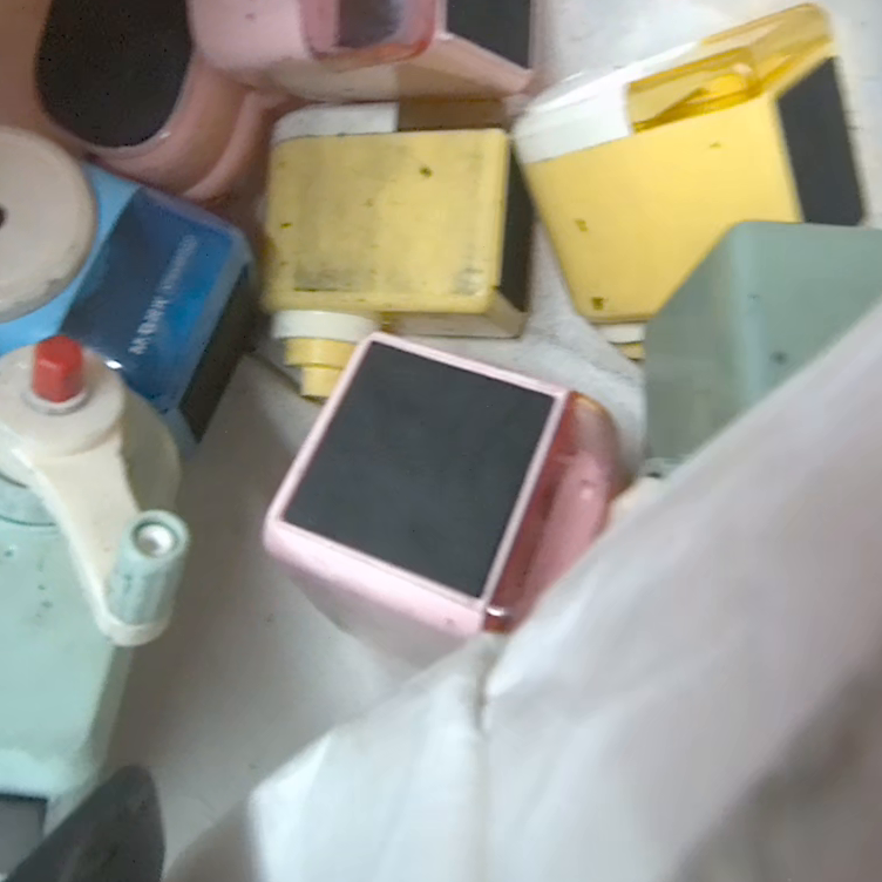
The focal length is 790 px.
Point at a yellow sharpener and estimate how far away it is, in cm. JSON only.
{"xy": [700, 138], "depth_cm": 17.7}
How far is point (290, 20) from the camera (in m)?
0.181
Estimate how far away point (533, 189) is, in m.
0.215
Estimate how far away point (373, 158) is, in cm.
22.2
